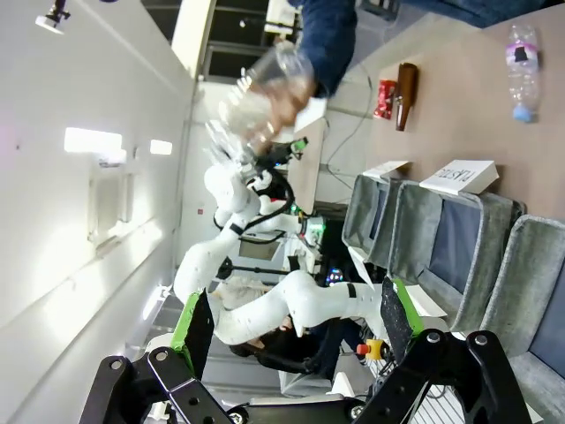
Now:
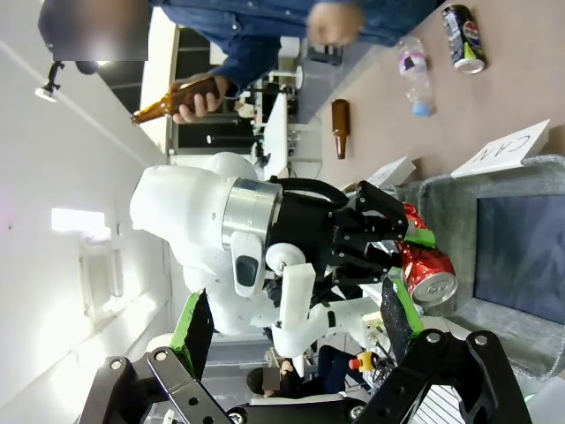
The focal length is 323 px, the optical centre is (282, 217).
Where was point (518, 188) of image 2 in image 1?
out of view
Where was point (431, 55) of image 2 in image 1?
[546, 53]
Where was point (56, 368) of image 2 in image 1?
[52, 295]
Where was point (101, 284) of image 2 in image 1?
[108, 209]
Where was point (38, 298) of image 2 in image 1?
[40, 222]
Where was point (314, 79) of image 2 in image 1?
[365, 29]
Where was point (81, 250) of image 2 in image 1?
[92, 172]
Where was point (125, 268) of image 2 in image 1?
[137, 192]
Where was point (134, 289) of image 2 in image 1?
[143, 215]
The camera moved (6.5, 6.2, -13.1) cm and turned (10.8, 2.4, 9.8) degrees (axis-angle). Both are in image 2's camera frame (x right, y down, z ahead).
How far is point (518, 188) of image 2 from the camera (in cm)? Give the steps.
Same point in image 1: out of view, so can't triangulate
Depth by eye ~ 34.9 cm
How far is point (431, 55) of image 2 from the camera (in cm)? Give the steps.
Same point in image 1: (546, 53)
Lens distortion: too large to triangulate
Depth by eye ~ 53.4 cm
